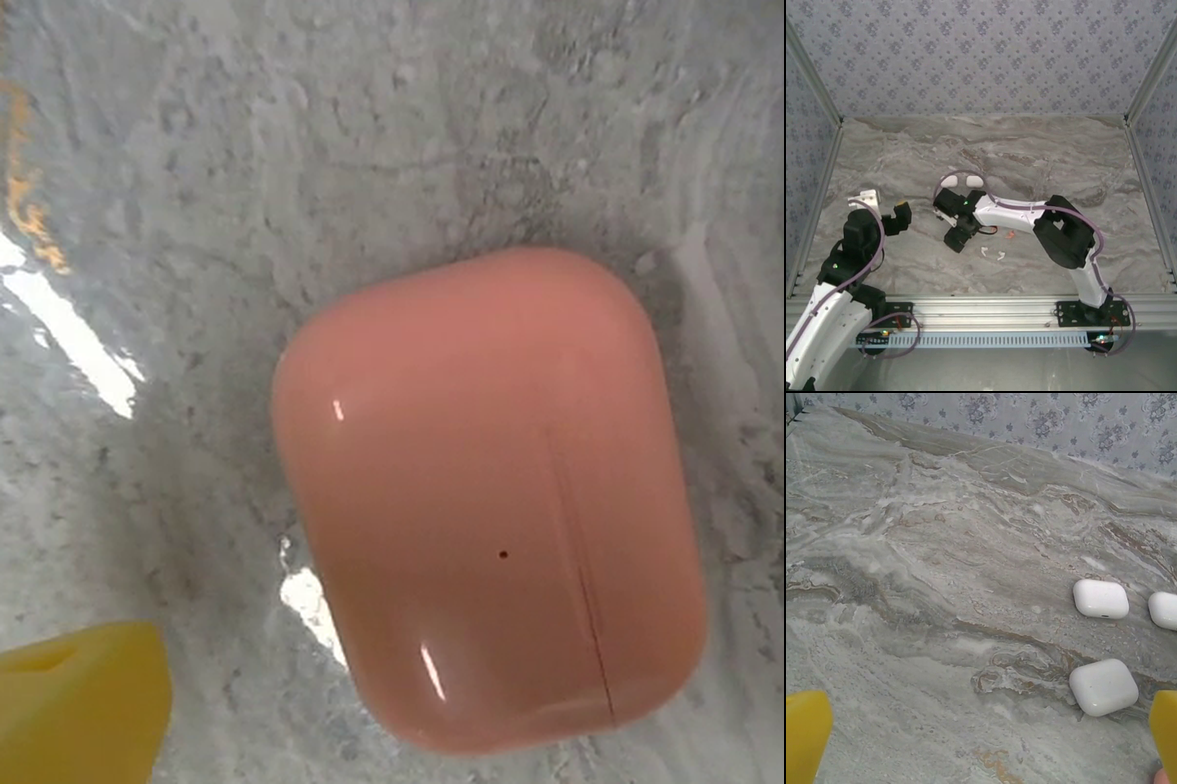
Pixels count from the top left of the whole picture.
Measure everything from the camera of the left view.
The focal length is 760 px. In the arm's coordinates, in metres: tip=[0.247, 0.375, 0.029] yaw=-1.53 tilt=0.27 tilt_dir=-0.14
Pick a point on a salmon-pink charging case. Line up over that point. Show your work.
Salmon-pink charging case: at (490, 498)
Going straight down, the gripper lands at: (491, 650)
Error right in the image ≈ 0.000 m
Error up in the image ≈ 0.023 m
Image right, in the arm's axes = (cos(yaw), sin(yaw)) = (cos(-1.53), sin(-1.53)) = (0.041, -0.999)
Image up, in the arm's axes = (-sin(yaw), cos(yaw)) = (0.999, 0.041)
Move = error right × image right + error up × image up = 0.000 × (0.041, -0.999) + 0.023 × (0.999, 0.041) = (0.023, 0.001) m
Target = tip + move = (0.247, 0.375) + (0.023, 0.001) = (0.270, 0.376) m
Distance to move = √(0.023² + 0.001²) = 0.023 m
Lined up already (within 0.02 m)? 0.023 ≥ 0.02, so no
